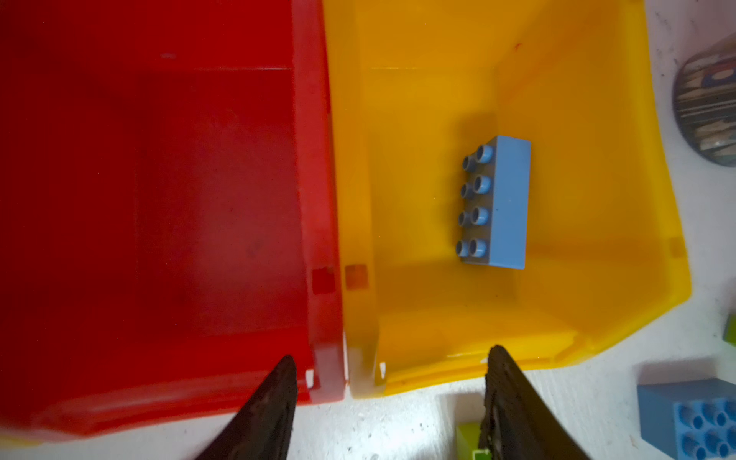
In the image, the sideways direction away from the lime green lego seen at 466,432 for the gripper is left.
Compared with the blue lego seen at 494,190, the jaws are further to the left in the image.
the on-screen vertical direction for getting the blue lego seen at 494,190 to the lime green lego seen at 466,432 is down
